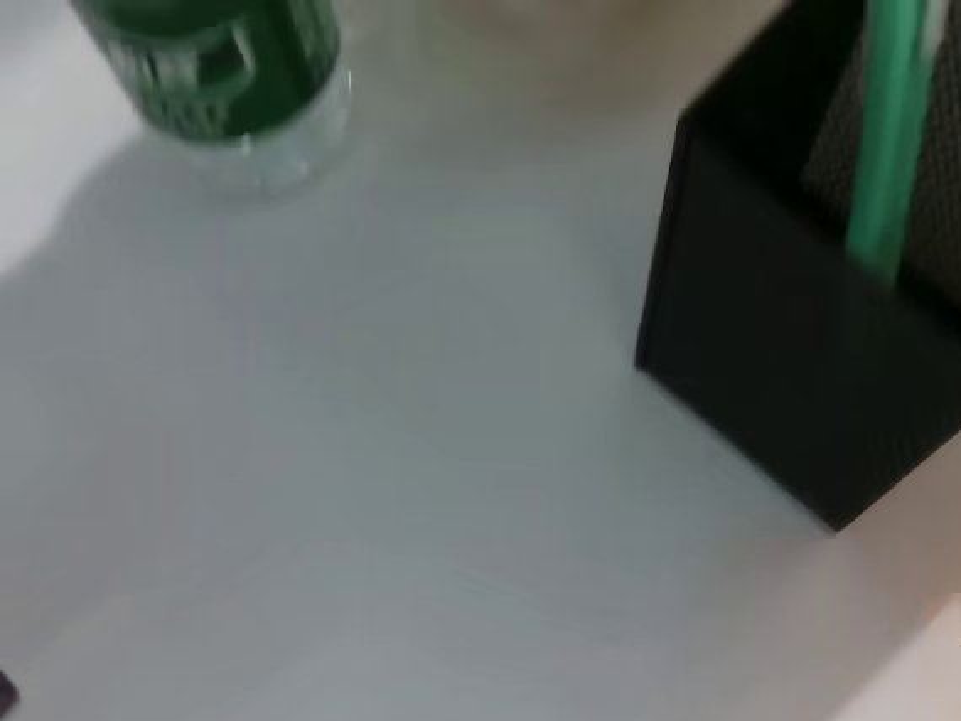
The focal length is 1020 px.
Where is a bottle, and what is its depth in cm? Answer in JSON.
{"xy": [241, 80], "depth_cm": 24.6}
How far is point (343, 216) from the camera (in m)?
0.296
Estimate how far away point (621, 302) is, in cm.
28.7
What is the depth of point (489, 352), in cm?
28.3
